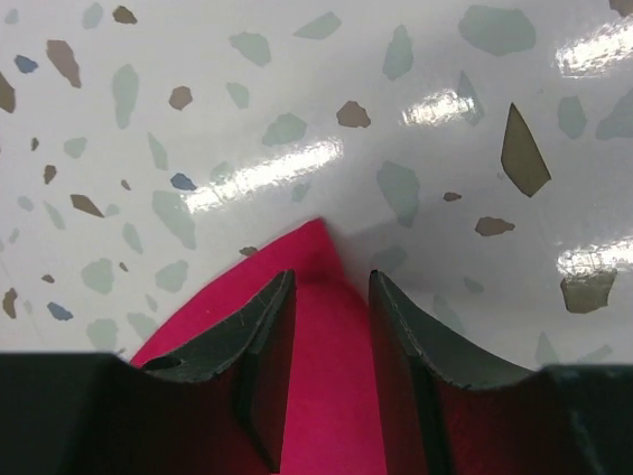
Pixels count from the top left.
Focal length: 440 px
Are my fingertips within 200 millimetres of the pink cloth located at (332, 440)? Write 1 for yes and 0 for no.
1
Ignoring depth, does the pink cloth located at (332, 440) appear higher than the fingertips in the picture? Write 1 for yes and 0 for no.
0
